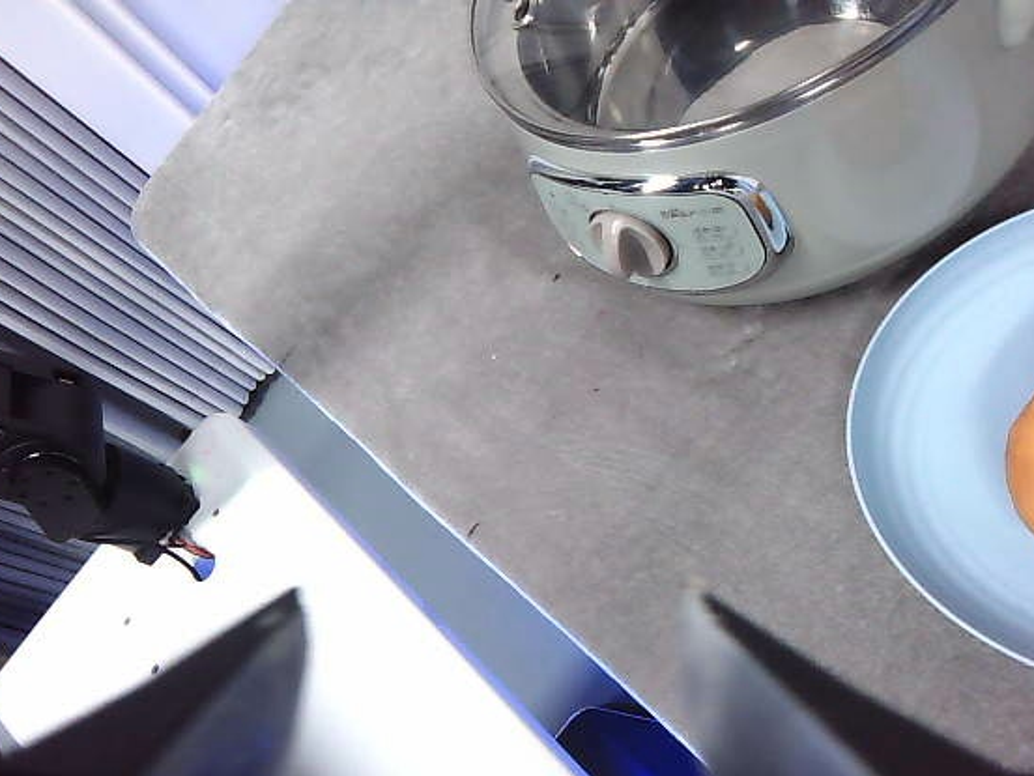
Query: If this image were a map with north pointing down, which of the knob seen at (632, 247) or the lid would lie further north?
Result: the knob
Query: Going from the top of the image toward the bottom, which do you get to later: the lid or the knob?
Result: the knob
